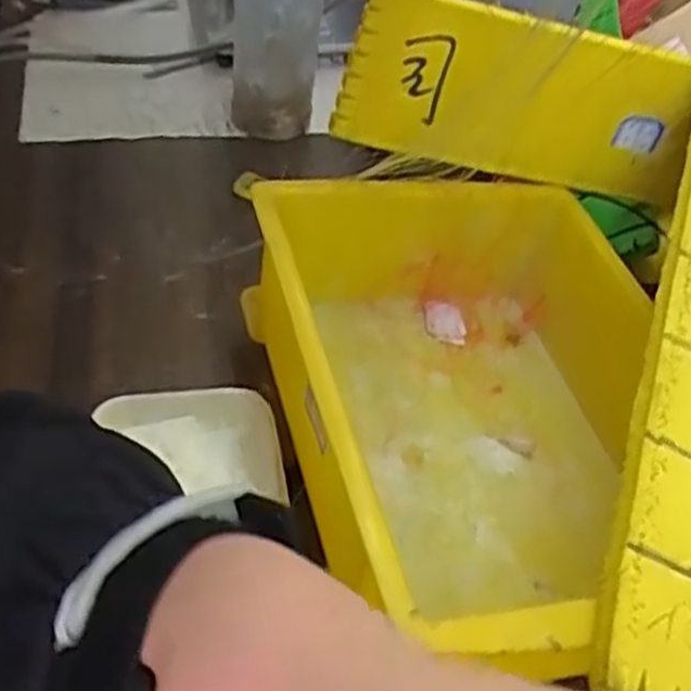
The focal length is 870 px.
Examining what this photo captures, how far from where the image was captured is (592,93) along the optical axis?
44.6cm

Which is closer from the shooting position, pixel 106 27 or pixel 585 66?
pixel 585 66

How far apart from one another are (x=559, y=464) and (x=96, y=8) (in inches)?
20.81

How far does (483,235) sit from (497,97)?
0.250 ft

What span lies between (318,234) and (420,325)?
78 mm

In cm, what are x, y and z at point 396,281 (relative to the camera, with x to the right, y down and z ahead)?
(2.8, -3.5, 47.8)

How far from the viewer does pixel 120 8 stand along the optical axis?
696mm

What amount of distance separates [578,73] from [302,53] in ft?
0.68

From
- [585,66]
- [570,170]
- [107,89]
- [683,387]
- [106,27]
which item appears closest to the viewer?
[683,387]

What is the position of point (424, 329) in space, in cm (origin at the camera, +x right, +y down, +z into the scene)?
(4.3, -0.9, 47.3)

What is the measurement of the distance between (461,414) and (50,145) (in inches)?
13.83

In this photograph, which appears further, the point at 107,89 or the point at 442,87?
the point at 107,89

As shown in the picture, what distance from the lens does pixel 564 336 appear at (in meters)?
0.49

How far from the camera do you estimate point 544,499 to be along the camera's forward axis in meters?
0.41

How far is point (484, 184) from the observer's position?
1.534 ft

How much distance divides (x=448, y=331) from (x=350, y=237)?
7.5 centimetres

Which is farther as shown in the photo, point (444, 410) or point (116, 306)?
point (116, 306)

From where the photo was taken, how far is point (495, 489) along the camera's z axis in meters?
0.41

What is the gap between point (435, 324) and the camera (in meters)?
0.48

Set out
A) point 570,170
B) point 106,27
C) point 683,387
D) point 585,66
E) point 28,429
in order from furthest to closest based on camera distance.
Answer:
point 106,27, point 570,170, point 585,66, point 683,387, point 28,429

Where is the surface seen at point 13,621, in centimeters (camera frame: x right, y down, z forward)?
(-7.8, 6.4, 20.3)

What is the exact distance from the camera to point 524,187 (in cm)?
47.2

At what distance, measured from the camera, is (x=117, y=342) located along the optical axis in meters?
0.47
